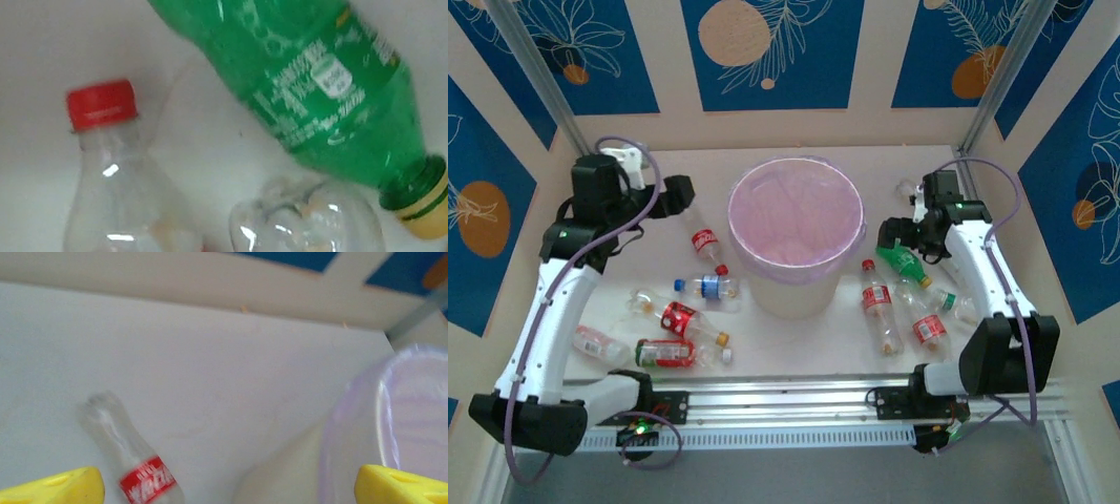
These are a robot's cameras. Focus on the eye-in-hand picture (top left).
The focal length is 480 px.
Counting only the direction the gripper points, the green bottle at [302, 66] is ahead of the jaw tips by 87 millimeters.
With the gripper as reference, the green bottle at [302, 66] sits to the right.
